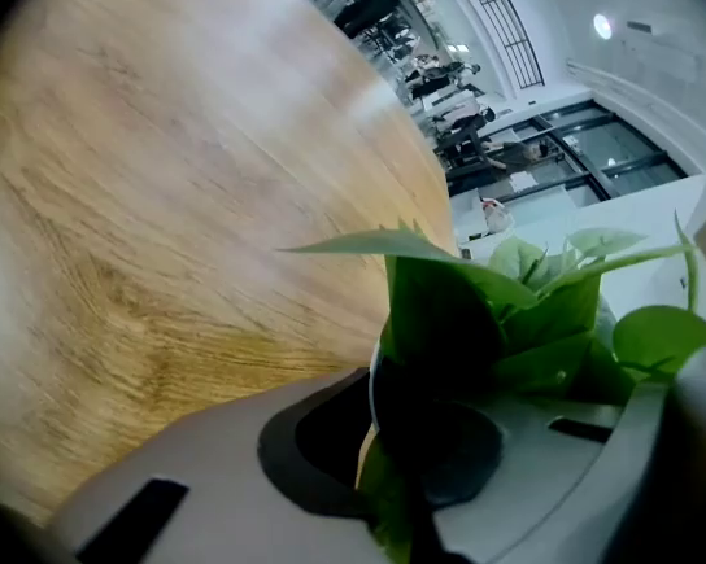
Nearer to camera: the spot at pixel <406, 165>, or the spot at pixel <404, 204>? The spot at pixel <404, 204> is in front.
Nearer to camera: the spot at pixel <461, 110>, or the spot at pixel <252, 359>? The spot at pixel <252, 359> is in front.
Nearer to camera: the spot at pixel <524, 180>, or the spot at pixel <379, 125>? The spot at pixel <379, 125> is in front.
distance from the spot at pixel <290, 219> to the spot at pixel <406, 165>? About 33.6cm, straight-line.
